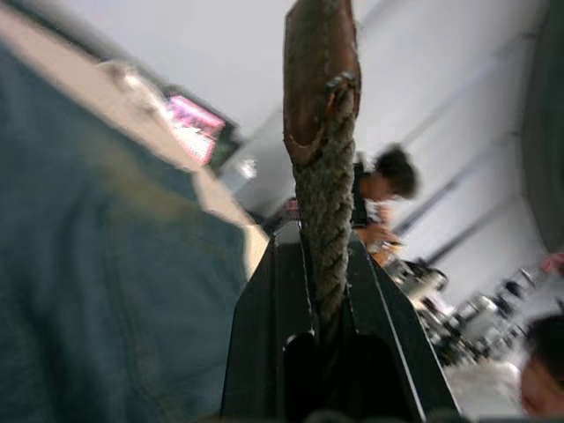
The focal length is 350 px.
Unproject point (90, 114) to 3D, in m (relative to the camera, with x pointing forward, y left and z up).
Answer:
(0.416, 0.232, 0.118)

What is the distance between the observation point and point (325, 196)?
0.209 ft

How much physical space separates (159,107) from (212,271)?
1.452ft

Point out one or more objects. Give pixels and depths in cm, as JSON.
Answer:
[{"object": "braided belt", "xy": [321, 151], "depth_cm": 6.5}]

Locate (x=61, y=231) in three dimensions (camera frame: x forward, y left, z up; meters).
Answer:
(0.221, 0.142, -0.013)

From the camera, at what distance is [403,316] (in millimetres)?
61

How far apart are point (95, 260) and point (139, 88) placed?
0.504 meters

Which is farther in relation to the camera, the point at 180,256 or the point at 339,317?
the point at 180,256

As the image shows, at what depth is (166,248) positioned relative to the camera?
315 mm

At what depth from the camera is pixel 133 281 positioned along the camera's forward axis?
247 mm

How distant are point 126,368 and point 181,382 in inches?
1.52

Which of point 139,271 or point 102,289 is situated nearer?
point 102,289

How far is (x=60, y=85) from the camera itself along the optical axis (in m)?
0.413

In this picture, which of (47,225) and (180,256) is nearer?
(47,225)

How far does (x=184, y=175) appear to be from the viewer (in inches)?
20.42

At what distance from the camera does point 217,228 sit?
1.430ft

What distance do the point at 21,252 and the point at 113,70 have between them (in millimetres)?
534

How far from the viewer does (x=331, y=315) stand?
62 mm
